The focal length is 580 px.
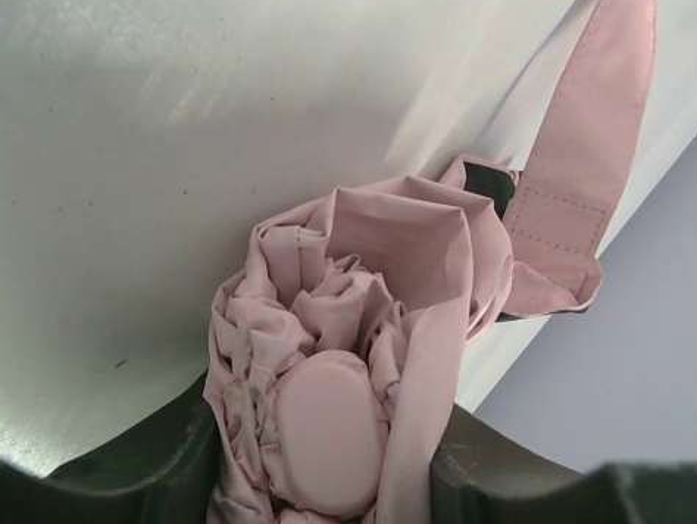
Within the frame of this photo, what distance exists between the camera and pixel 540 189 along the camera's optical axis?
0.20 m

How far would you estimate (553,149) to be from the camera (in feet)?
0.64

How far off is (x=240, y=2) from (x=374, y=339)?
0.06 meters

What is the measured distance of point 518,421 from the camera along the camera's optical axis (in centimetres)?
79.7

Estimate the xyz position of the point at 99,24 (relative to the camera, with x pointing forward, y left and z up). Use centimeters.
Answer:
(7.2, 3.2, 3.0)

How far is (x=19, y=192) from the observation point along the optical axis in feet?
0.25

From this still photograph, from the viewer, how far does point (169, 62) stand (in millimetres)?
84

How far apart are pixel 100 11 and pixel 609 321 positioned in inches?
31.49

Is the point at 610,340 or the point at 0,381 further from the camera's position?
the point at 610,340

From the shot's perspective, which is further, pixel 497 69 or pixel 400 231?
pixel 497 69

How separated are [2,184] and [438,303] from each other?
7.0 centimetres

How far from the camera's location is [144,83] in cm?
8.3

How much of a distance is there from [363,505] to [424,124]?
9.9 centimetres

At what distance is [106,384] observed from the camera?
0.385 feet

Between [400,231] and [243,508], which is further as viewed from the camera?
[400,231]

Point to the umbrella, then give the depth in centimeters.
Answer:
(340, 289), 10.9 centimeters

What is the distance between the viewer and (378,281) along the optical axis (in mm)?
107

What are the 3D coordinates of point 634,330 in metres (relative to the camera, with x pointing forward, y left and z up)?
(0.757, -0.372, -0.089)
